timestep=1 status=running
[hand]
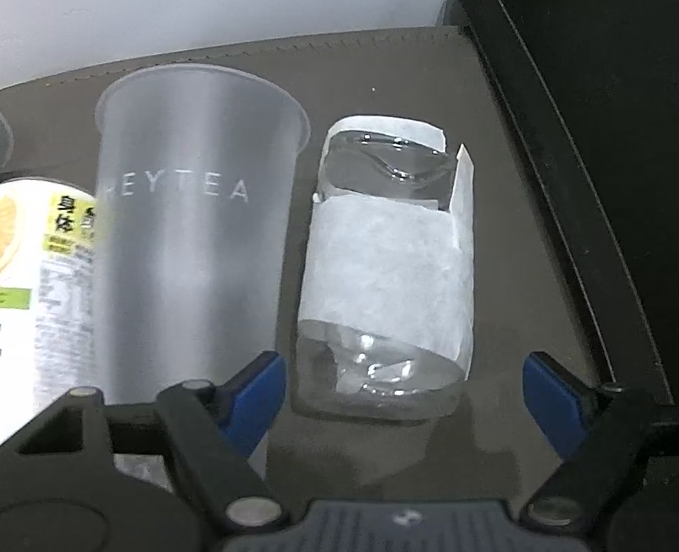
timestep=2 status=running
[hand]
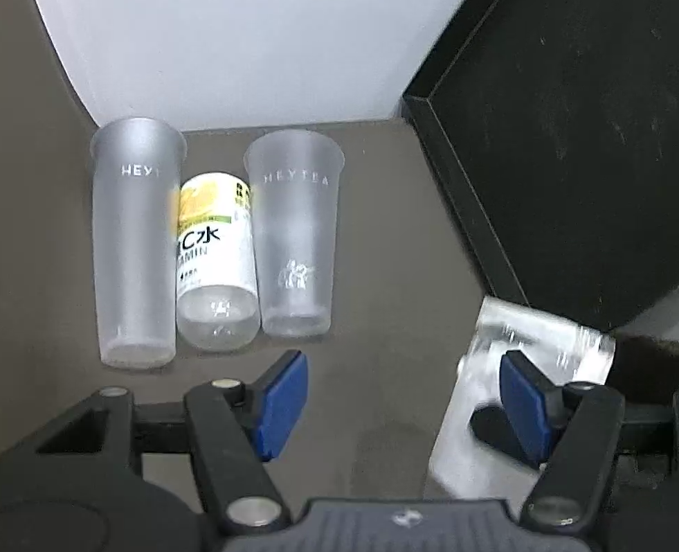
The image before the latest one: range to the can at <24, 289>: 14.9 cm.
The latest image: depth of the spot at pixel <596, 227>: 37.4 cm.
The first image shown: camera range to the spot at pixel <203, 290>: 16.6 cm.
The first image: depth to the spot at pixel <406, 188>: 17.4 cm.
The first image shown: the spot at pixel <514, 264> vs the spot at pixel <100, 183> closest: The spot at pixel <100, 183>.
